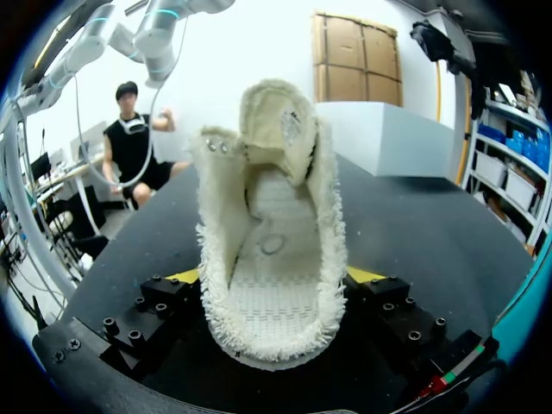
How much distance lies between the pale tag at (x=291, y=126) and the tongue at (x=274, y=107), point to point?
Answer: 0.022 m
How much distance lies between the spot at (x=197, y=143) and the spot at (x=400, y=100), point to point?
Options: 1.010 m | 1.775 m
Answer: 1.775 m
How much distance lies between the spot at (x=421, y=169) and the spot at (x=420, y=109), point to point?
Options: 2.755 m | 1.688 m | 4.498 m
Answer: 1.688 m
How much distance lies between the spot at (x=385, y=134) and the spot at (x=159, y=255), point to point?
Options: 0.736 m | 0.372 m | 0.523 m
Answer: 0.372 m
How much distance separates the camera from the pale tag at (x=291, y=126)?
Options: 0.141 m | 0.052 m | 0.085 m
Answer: 0.141 m
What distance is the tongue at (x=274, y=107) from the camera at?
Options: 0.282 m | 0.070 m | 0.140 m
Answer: 0.140 m
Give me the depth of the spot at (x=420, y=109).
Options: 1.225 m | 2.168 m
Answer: 1.225 m
